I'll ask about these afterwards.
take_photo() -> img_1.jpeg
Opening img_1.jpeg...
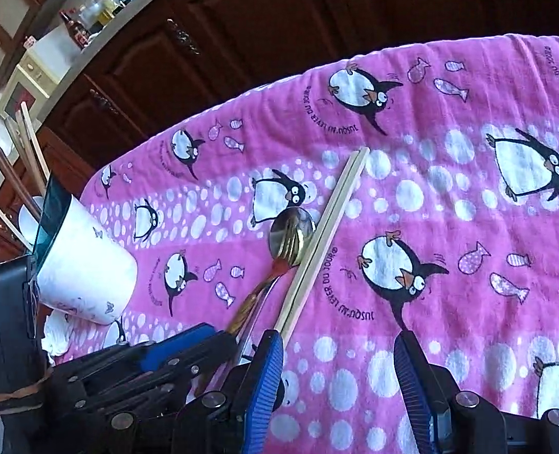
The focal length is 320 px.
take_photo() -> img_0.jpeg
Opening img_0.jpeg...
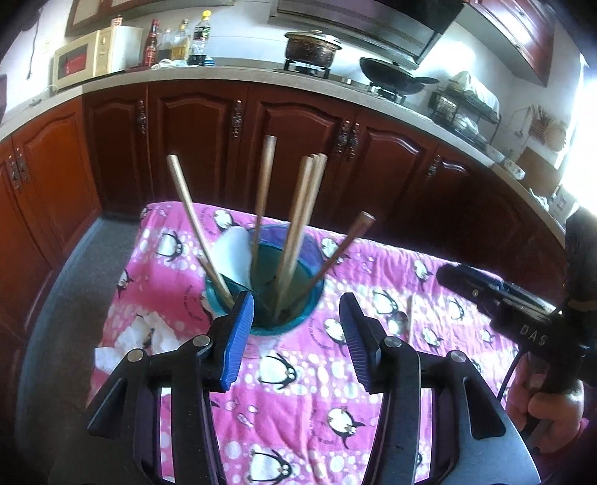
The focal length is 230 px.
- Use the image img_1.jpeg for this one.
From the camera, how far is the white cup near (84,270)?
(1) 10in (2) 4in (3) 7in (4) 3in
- 1
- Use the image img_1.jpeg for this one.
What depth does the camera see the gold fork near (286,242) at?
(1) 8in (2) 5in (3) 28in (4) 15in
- 1
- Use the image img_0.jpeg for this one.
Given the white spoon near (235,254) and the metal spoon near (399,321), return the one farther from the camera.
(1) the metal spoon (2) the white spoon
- 1
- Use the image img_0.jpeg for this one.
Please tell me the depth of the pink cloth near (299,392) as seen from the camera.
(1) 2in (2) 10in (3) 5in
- 2
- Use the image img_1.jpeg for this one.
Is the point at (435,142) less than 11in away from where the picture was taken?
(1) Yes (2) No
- 1
